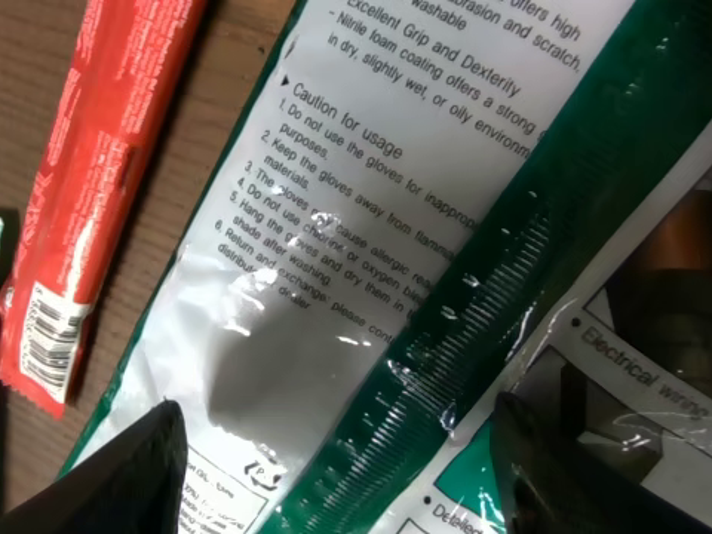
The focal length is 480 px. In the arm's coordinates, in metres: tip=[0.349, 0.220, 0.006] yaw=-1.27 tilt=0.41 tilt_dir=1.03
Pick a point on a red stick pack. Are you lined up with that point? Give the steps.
Red stick pack: pixel (135, 36)
Spot straight below the gripper: (334, 433)
Offset right in the image ≈ -0.043 m
Offset up in the image ≈ 0.081 m
Image right, in the arm's axes = (cos(yaw), sin(yaw)) = (cos(-1.27), sin(-1.27)) = (0.296, -0.955)
Image up, in the arm's axes = (-sin(yaw), cos(yaw)) = (0.955, 0.296)
Move = offset right · image right + offset up · image up = -0.043 · (0.296, -0.955) + 0.081 · (0.955, 0.296) = (0.065, 0.065) m
Target = tip + move = (0.349, 0.220) + (0.065, 0.065) = (0.414, 0.285) m
Length of the move = √(0.065² + 0.065²) = 0.092 m
Lined up (within 0.02 m)? 0.092 ≥ 0.02, so no
